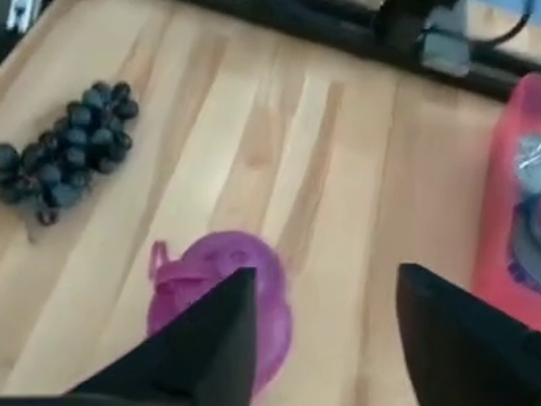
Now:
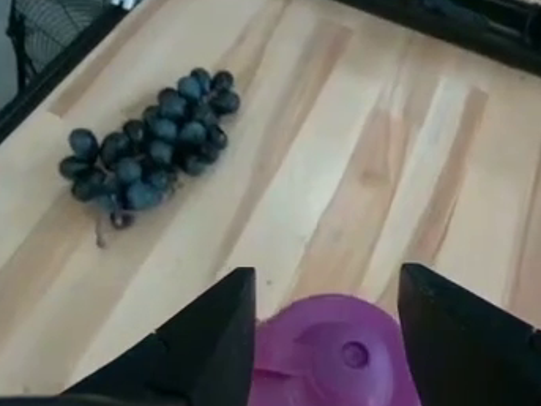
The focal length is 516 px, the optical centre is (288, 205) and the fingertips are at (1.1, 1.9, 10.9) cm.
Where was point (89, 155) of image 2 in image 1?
[12, 165]
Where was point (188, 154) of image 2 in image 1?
[99, 156]
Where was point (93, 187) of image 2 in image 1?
[19, 191]
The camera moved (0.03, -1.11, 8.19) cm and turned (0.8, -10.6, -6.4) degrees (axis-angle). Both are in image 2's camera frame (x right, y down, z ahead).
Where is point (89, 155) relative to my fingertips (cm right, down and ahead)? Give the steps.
Match in image 1: (12, 165)
Lens distortion: small
Corrected for the turn = (12, 165) rotated by (-0.8, 10.6, 6.4) degrees = (130, 152)
Disparity in x = 130 − 89 = 41 px
Pixels from centre = 130 − 288 = -158 px
Depth = (focal length × move right − pixels from centre × move ahead) / disparity = (516 × 0.03 − (-158) × 8.19) / 41 = (15.48 − (-1294.02)) / 41 = 1309.5 / 41 = 31.9 cm
Right of the camera ≈ -12.5 cm
Down from the camera ≈ -3.1 cm
Offset = (right, down, depth) − fingertips = (-12.5, -3.1, 31.9) − (1.1, 1.9, 10.9) = (-13.6, -5.0, 21.0) cm
If I closed now, would that point be between the fingertips? no
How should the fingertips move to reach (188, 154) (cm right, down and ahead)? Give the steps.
Match in image 1: (99, 156)
Lens distortion: small
Corrected for the turn = (99, 156) rotated by (-0.8, 10.6, 6.4) degrees = (207, 151)
Disparity in x = 207 − 188 = 19 px
Pixels from centre = 207 − 288 = -81 px
Depth = (focal length × move right − pixels from centre × move ahead) / disparity = (516 × 0.03 − (-81) × 8.19) / 19 = (15.48 − (-663.39)) / 19 = 678.87 / 19 = 35.7 cm
Right of the camera = (x − centre x) × depth / focal length = (188 − 288) × 35.7 / 516 = -6.9 cm
Down from the camera = (y − centre y) × depth / focal length = (154 − 205) × 35.7 / 516 = -3.5 cm
Offset = (right, down, depth) − fingertips = (-6.9, -3.5, 35.7) − (1.1, 1.9, 10.9) = (-8.0, -5.4, 24.8) cm
If I closed now, would that point be between the fingertips? no
